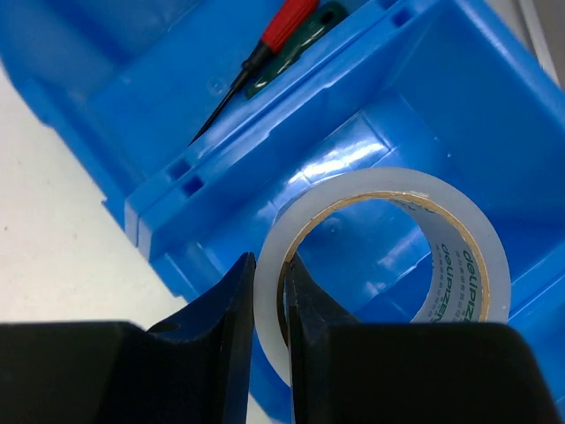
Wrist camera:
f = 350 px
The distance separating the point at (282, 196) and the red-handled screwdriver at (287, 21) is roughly 13.7 centimeters.
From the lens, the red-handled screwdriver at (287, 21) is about 27.1 centimeters away.
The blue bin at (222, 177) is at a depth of 18.6 centimeters.
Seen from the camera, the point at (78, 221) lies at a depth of 29.1 centimeters.
